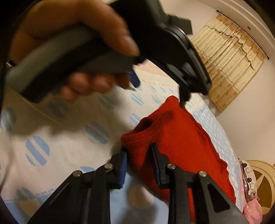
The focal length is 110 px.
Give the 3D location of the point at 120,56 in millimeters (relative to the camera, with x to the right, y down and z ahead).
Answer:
(-18, -60, 88)

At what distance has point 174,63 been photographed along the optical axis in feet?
0.299

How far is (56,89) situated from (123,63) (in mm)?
69

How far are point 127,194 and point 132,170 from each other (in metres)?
0.029

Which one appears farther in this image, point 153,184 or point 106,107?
point 106,107

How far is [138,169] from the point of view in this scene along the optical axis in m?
0.100

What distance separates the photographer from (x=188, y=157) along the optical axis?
6.13 inches

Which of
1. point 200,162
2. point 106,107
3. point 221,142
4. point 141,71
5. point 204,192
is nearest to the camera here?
point 204,192

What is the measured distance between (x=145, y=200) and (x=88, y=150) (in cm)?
8.0

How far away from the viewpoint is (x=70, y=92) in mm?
76

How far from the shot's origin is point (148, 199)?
0.298 feet

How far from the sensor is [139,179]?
102 mm

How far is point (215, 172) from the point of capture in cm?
18.9

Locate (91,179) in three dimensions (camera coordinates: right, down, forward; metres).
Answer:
(-0.035, 0.045, 0.062)

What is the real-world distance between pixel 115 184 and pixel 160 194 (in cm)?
7.0

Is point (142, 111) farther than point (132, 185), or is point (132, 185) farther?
point (142, 111)

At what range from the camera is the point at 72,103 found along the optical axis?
0.109 meters

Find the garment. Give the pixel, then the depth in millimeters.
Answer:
(180,138), 176 millimeters
